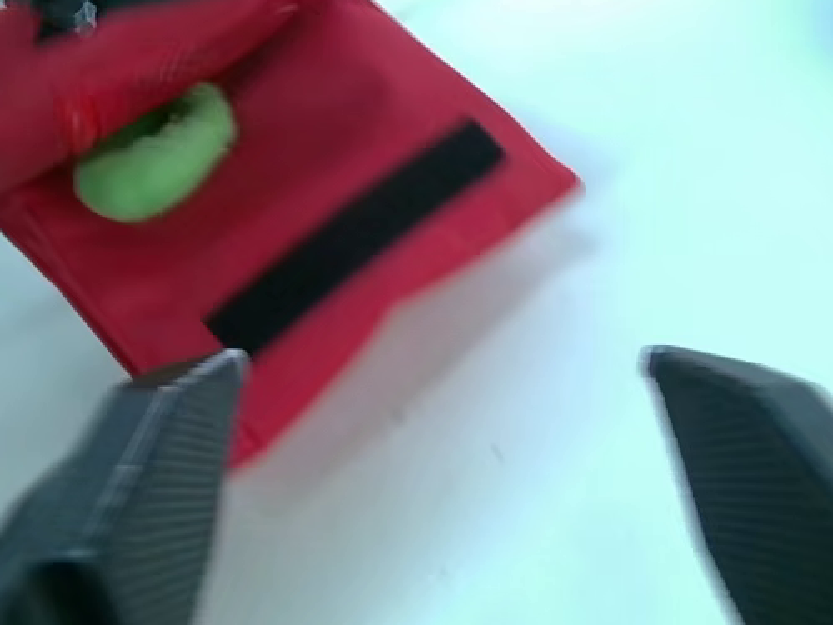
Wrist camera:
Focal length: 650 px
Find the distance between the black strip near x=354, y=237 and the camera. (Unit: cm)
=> ~22.0 cm
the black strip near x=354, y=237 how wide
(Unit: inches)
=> ~0.8 in
